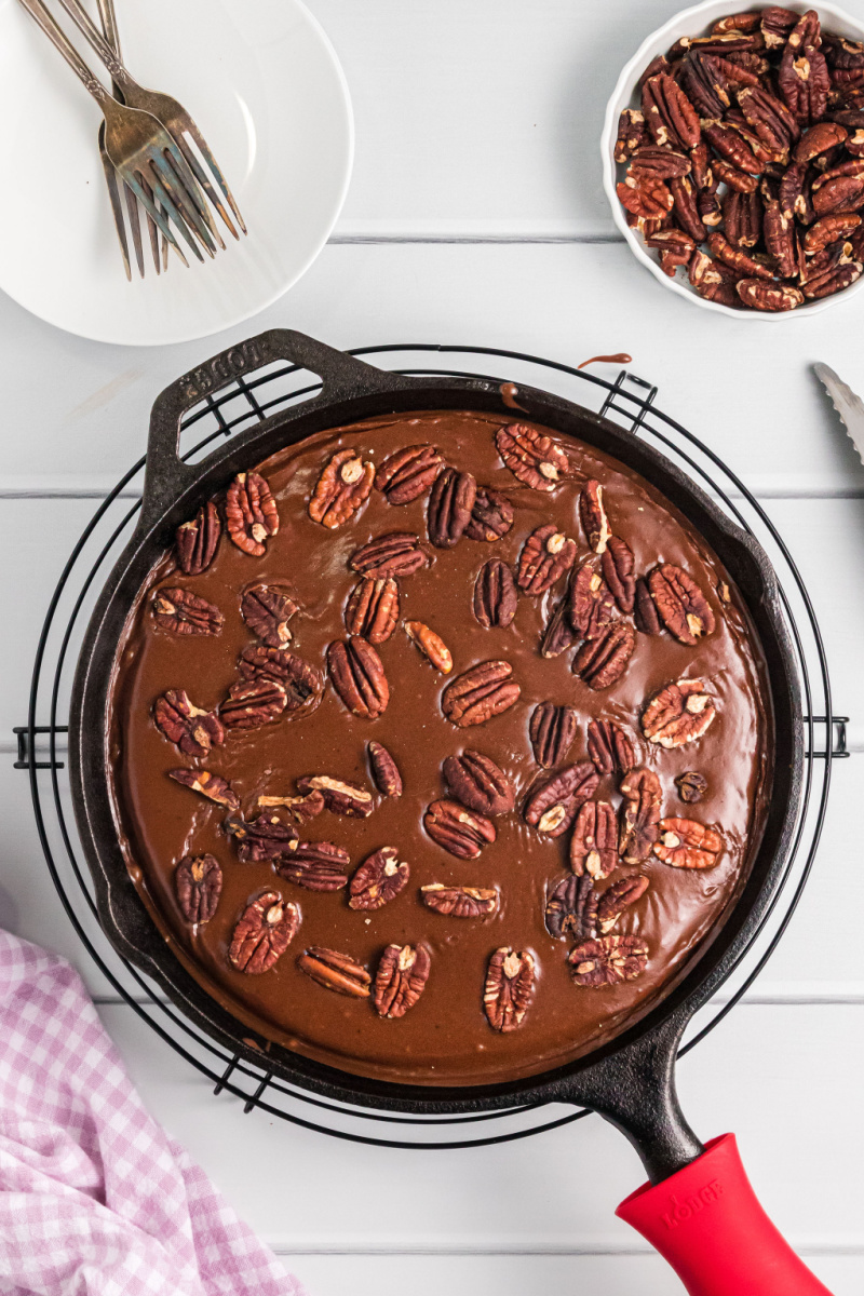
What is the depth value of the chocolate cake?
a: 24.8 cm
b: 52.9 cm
b
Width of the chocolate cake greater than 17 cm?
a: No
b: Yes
b
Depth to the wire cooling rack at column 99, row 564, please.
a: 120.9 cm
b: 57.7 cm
b
